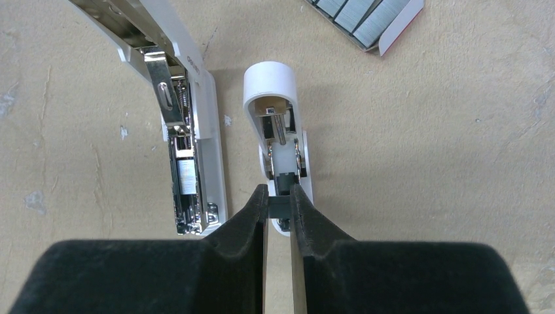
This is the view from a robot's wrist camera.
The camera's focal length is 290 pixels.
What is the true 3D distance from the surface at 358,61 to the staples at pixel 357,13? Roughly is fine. In the real scene, the surface at 358,61 and the staples at pixel 357,13 are separated by 0.03 m, point to point.
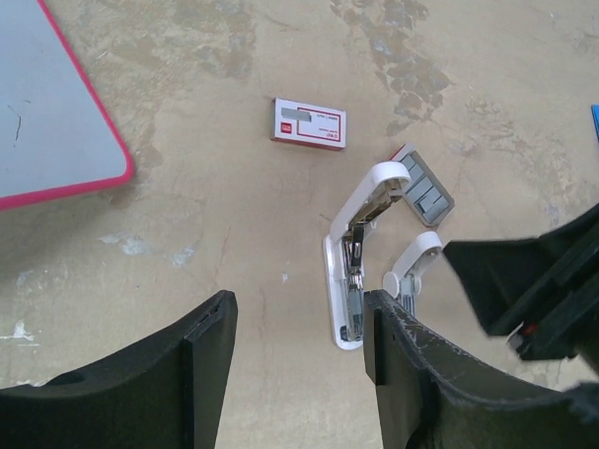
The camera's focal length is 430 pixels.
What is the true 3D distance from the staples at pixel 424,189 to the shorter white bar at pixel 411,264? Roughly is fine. In the real scene, the staples at pixel 424,189 and the shorter white bar at pixel 411,264 are separated by 0.10 m, point to point.
